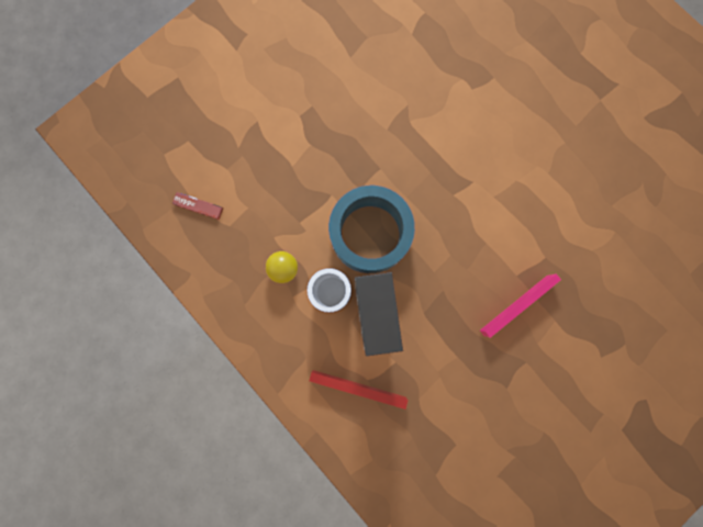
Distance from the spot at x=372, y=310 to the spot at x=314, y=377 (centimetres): 16.7 cm
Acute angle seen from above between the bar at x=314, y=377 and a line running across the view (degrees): 16°
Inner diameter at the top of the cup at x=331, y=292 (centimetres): 3.9 cm
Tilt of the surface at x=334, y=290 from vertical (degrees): 90°
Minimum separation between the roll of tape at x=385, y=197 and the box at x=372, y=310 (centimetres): 1.3 cm
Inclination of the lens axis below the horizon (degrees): 83°
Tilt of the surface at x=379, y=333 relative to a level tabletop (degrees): 0°
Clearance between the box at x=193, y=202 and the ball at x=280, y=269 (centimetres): 9.0 cm
